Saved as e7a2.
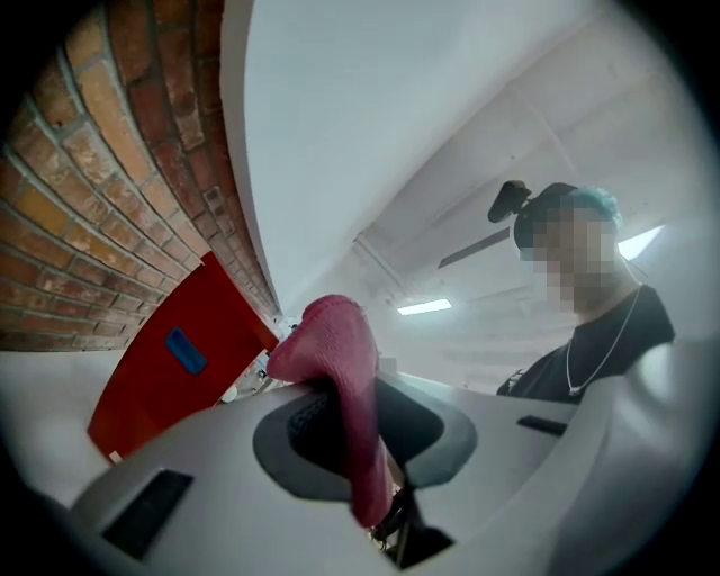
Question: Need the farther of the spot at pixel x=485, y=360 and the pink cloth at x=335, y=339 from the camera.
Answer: the spot at pixel x=485, y=360

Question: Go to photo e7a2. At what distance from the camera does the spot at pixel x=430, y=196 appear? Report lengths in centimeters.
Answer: approx. 168 centimetres

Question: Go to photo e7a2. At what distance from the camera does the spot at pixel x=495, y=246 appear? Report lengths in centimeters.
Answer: approx. 132 centimetres

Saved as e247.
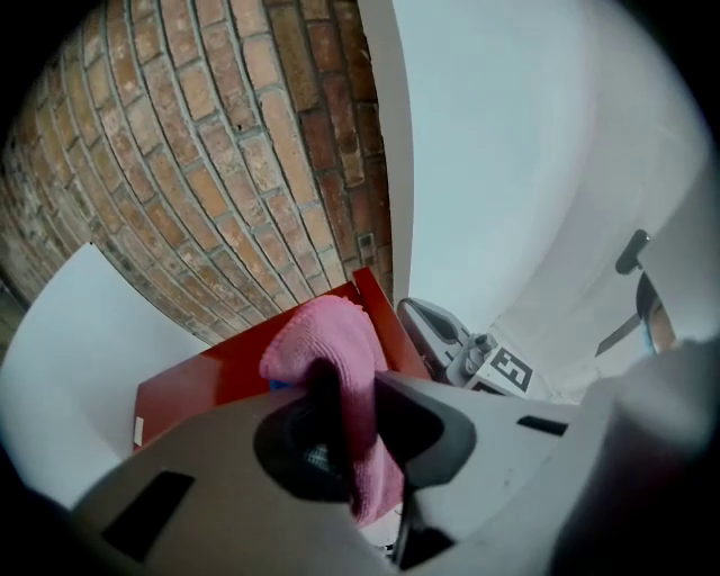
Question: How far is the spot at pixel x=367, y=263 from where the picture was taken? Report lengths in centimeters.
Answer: approx. 53 centimetres

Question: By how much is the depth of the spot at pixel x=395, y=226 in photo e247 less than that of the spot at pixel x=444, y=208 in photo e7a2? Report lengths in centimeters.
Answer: 128 centimetres

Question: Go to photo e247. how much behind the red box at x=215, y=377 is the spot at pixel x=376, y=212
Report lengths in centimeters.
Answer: approx. 25 centimetres

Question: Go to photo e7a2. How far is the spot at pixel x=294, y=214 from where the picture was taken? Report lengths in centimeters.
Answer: approx. 53 centimetres

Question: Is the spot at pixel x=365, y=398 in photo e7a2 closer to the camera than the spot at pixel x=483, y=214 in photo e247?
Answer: yes

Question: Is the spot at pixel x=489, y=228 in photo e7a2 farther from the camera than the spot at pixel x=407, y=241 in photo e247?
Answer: yes

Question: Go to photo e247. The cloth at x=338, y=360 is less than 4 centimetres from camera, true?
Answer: no

